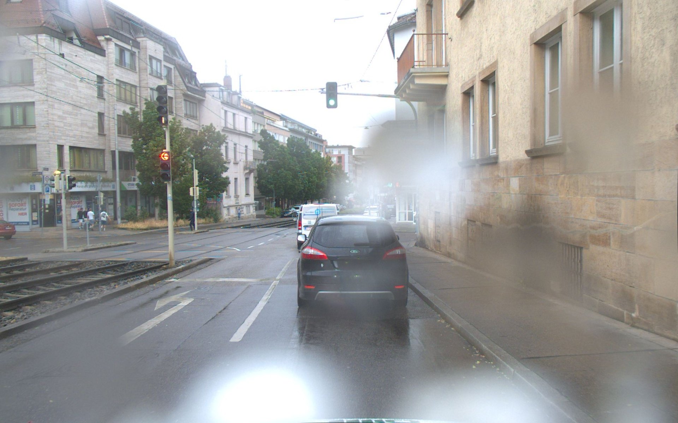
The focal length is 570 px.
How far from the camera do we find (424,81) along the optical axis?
1687 centimetres

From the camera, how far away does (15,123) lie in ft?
148

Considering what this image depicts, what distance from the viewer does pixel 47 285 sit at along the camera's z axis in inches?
555

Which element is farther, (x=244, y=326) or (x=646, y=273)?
(x=244, y=326)

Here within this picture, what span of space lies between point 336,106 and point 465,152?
861cm

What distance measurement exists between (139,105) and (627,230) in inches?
2217

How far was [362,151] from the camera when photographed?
2297cm

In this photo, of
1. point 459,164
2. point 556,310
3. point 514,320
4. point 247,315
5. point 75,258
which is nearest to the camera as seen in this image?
point 514,320

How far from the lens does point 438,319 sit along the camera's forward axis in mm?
8238

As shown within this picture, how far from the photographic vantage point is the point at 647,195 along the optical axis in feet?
21.4

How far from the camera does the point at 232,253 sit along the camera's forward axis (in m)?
22.0

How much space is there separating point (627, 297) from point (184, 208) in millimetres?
52861

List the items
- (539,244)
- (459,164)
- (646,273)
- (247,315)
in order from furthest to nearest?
(459,164) → (539,244) → (247,315) → (646,273)

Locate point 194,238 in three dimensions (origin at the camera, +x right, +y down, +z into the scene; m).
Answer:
(-9.15, 1.74, 34.68)

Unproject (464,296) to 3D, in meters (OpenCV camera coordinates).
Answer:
(1.99, 1.40, 9.41)

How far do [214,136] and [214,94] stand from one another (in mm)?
11026

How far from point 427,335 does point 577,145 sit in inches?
132

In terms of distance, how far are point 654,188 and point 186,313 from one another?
6.62 meters

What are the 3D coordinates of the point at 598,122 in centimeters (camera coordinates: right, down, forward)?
(360, -115, 807)

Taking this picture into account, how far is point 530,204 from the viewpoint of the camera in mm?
10274

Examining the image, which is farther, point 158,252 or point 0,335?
point 158,252

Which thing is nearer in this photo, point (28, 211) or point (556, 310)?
point (556, 310)

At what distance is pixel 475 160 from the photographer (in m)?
13.8
